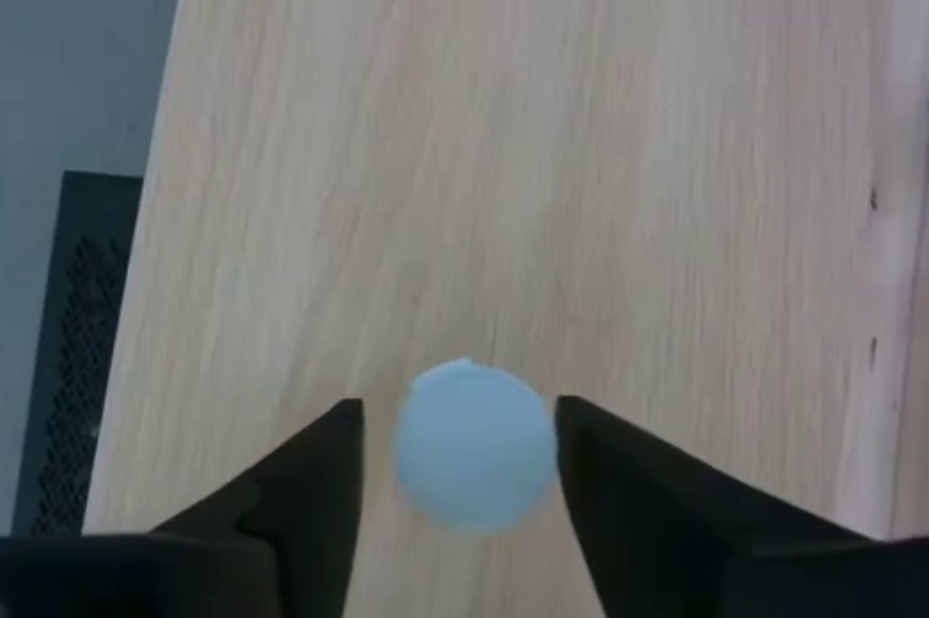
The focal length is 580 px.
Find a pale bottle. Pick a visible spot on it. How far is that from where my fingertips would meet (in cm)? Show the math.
Where the fingertips would meet: pixel (459, 425), depth ≈ 11.0 cm
Pale bottle: pixel (476, 445), depth ≈ 8.9 cm
Ahead = object depth - fingertip depth = 8.9 - 11.0 = -2.1 cm
Right of the fingertips ≈ 0.1 cm
Down from the fingertips ≈ 0.0 cm
Total distance = √(ahead² + right² + down²) = √((-2.1)² + 0.1² + 0.0²) = 2.1 cm
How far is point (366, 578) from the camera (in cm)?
14.9
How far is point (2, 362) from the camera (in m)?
1.172
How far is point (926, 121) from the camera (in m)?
0.292
